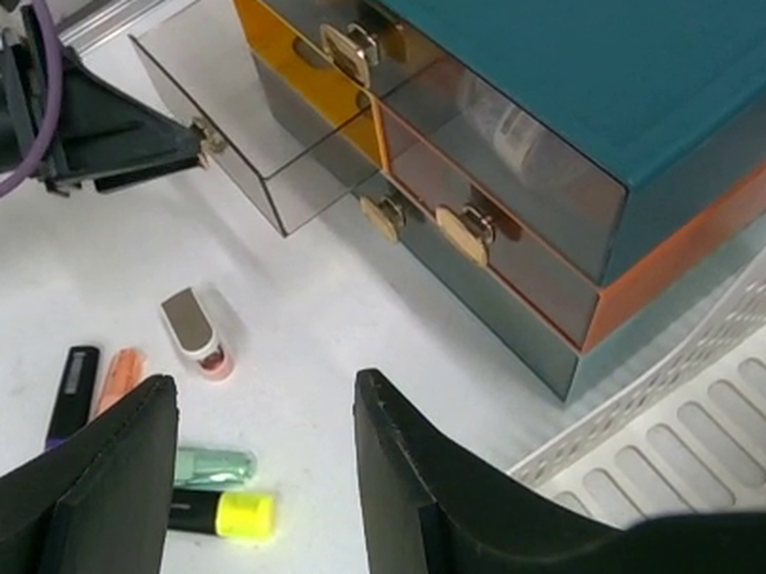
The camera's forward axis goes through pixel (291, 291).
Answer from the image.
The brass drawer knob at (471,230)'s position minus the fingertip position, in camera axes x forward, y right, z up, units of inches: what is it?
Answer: (9.4, 3.9, 2.0)
